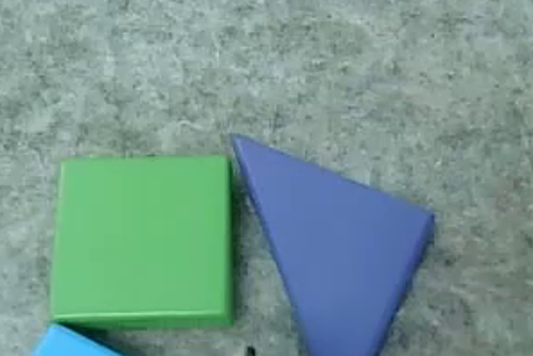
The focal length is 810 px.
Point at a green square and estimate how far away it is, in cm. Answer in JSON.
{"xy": [142, 240], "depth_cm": 16.1}
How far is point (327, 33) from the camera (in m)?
0.199
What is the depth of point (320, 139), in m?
0.187
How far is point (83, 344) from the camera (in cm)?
15.2
